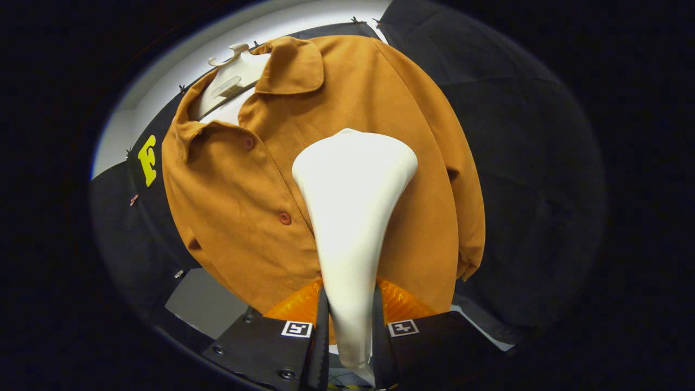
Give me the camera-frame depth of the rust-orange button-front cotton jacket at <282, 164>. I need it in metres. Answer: From the viewpoint of this photo, the rust-orange button-front cotton jacket at <282, 164> is 0.157 m away.
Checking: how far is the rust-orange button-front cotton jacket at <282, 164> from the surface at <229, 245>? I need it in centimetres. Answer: The distance separating the rust-orange button-front cotton jacket at <282, 164> and the surface at <229, 245> is roughly 15.4 cm.
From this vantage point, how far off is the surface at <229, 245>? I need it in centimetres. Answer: The distance from the camera to the surface at <229, 245> is 19.5 cm.
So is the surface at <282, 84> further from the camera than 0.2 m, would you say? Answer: no
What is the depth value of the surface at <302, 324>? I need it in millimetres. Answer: The surface at <302, 324> has a depth from the camera of 65 mm.
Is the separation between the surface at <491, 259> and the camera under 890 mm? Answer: yes
